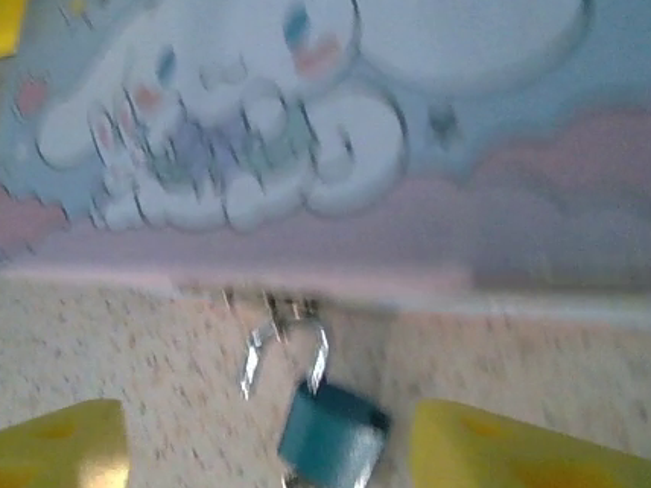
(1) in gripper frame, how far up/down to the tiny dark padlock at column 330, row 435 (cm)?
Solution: down 4
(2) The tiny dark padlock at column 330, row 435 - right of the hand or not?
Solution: Yep
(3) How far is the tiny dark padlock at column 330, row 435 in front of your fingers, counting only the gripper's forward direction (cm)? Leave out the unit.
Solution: 4
